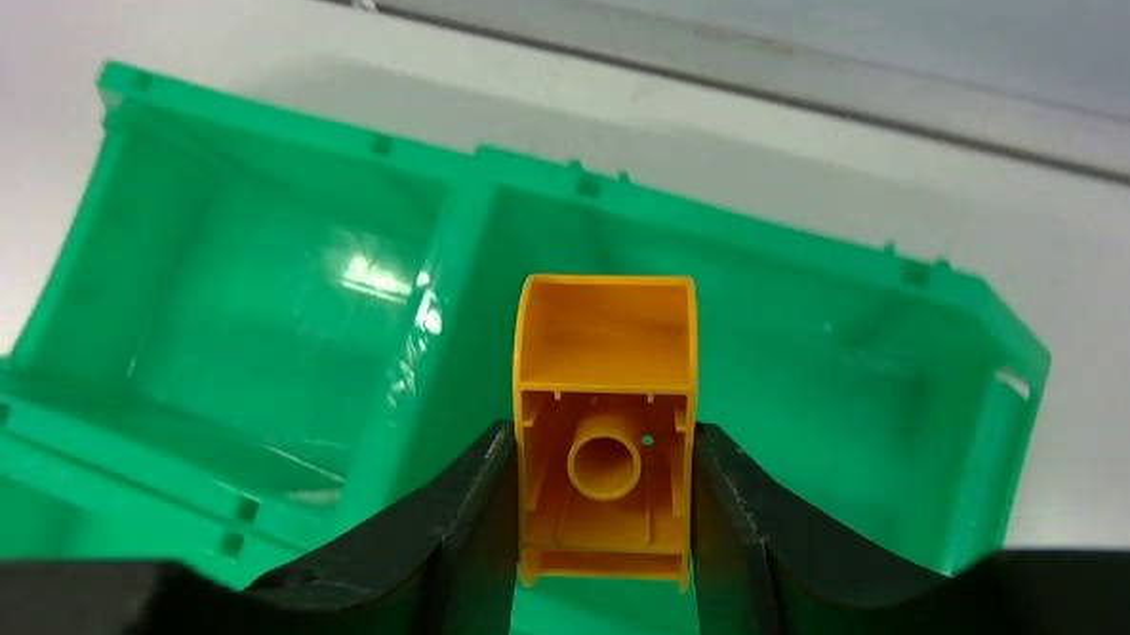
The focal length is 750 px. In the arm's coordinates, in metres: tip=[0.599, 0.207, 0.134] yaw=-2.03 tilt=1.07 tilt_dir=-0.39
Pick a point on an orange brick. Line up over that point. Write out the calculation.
Orange brick: at (606, 327)
Going straight down, the gripper lands at: (603, 437)
Offset right in the image ≈ 0.002 m
Offset up in the image ≈ 0.021 m
Image right, in the arm's axes = (cos(yaw), sin(yaw)) = (cos(-2.03), sin(-2.03)) = (-0.443, -0.896)
Image up, in the arm's axes = (-sin(yaw), cos(yaw)) = (0.896, -0.443)
Move = offset right × image right + offset up × image up = 0.002 × (-0.443, -0.896) + 0.021 × (0.896, -0.443) = (0.018, -0.011) m
Goal = tip + move = (0.599, 0.207) + (0.018, -0.011) = (0.617, 0.196) m
Length of the move = √(0.018² + (-0.011)²) = 0.021 m
Lined up before the move (within 0.02 m)? 0.021 ≥ 0.02, so no
